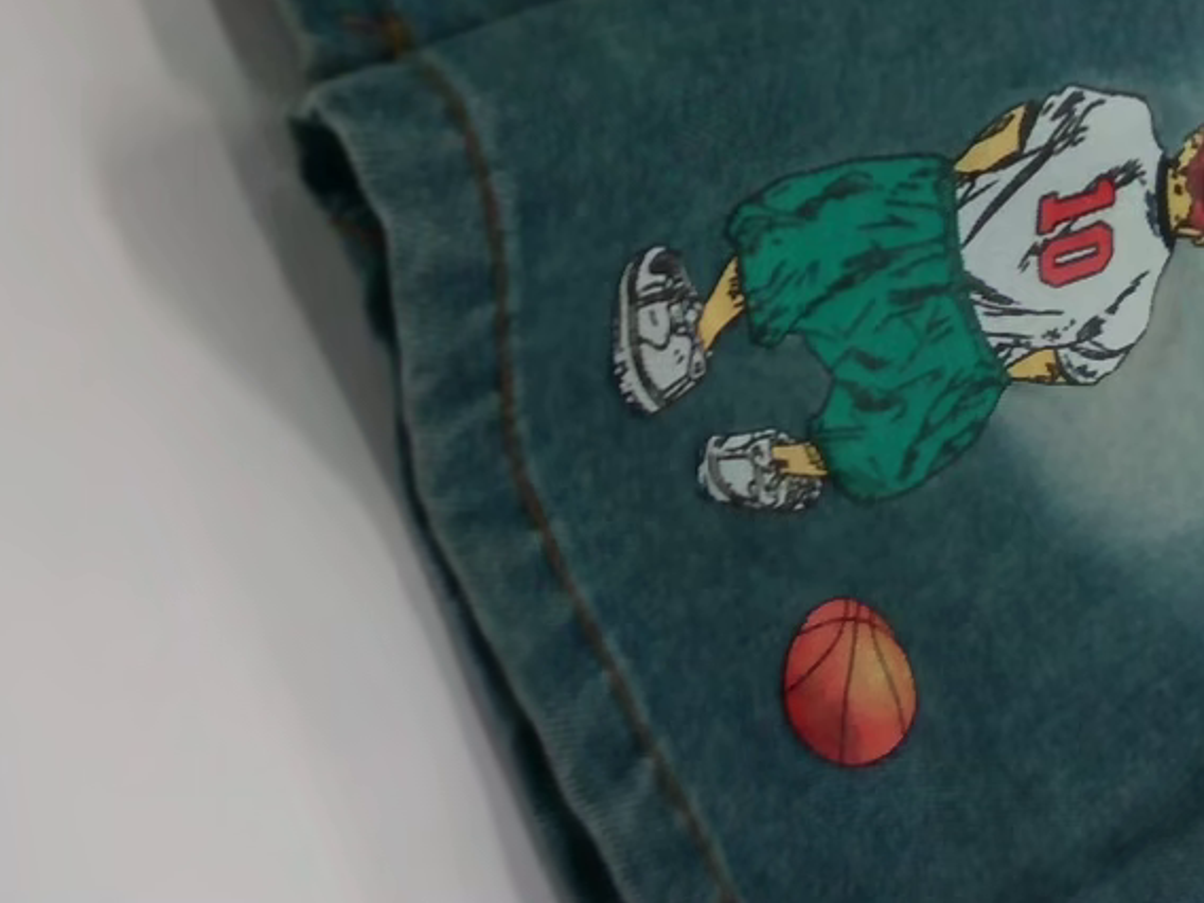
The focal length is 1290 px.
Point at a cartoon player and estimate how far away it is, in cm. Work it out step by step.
Pixel: (935, 278)
Endpoints: (865, 160), (995, 408)
Apparent size = √((995 - 865)² + (408 - 160)²) = 280 px
True size ≈ 5.4 cm
Depth = focal length · true size / apparent size = 1290 · 5.4 / 280 = 24.9 cm
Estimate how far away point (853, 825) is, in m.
0.21
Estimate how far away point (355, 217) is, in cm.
18.4
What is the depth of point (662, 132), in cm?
20.4
